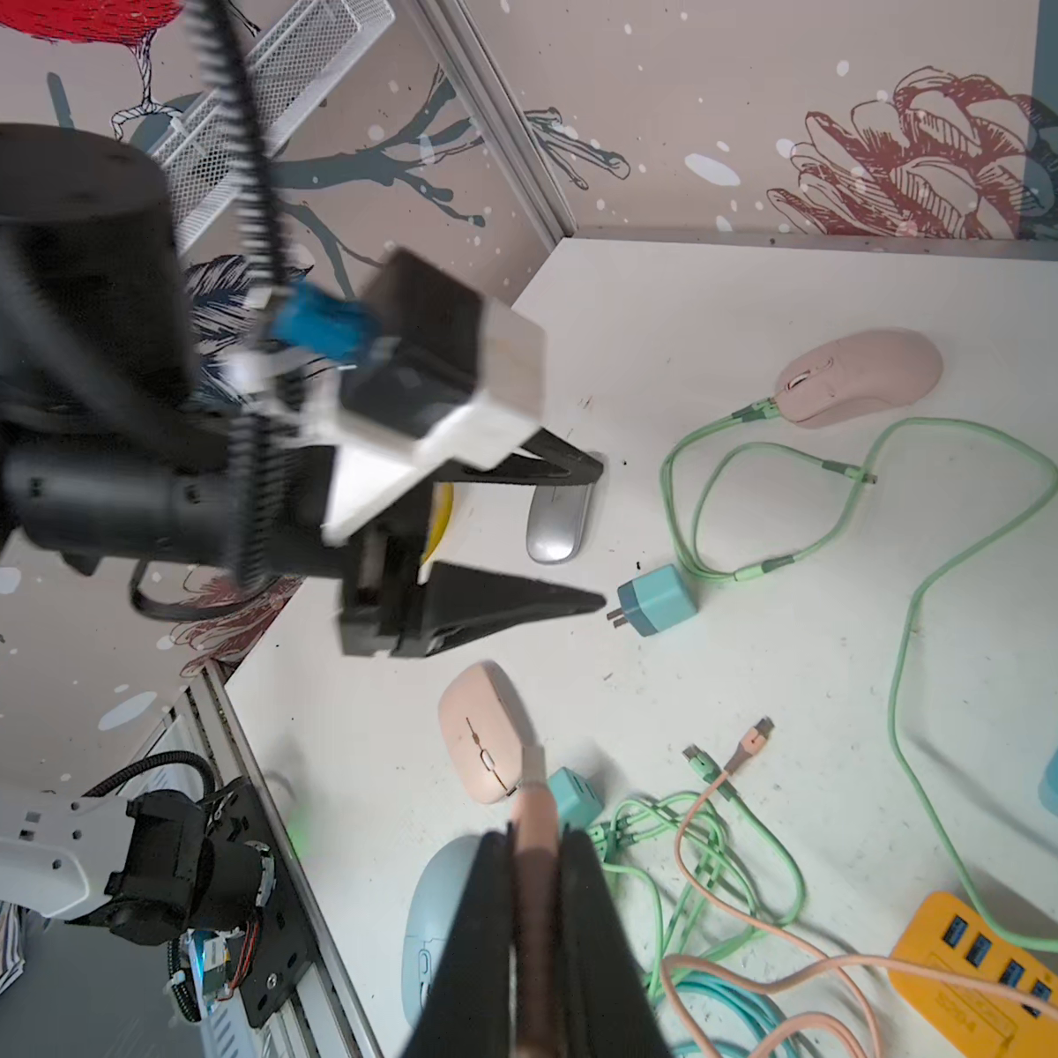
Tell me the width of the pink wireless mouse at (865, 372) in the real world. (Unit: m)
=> 0.055 m.
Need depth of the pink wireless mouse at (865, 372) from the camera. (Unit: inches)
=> 16.9 in.
